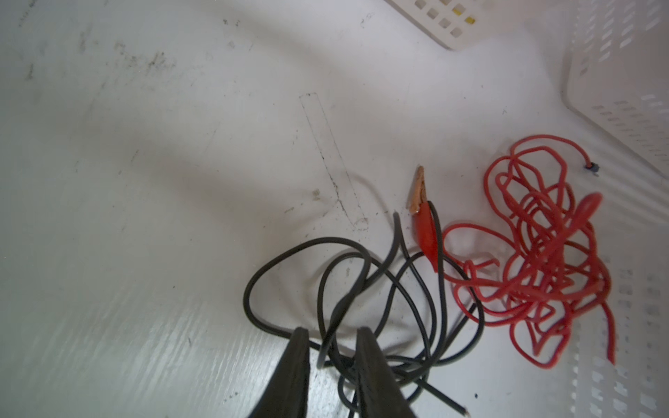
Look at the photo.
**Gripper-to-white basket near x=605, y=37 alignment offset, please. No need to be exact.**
9 inches to the right, 5 inches up

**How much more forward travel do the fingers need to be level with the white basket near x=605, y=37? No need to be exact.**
6 inches

